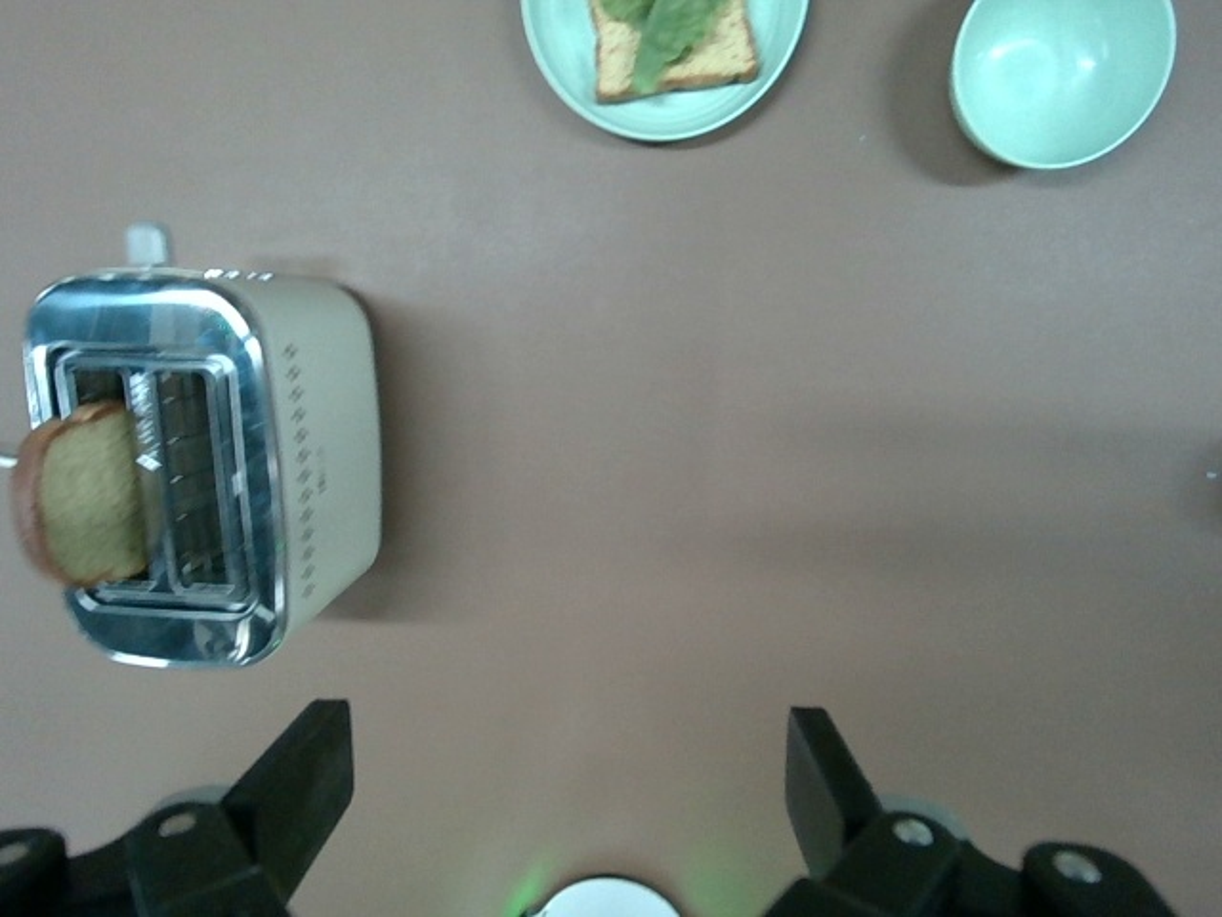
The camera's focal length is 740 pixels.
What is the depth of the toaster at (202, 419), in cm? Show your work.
True size ≈ 24.9 cm
Edges: (202, 270), (202, 665)
Apparent size = 665 - 270 = 395 px
Depth = focal length · true size / apparent size = 740 · 24.9 / 395 = 46.6 cm
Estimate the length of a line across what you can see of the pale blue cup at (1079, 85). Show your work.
True size ≈ 13.1 cm
Edges: (951, 85), (1165, 85)
Apparent size = 1165 - 951 = 214 px
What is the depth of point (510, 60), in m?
0.547
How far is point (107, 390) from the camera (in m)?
0.445
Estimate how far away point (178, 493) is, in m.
0.460
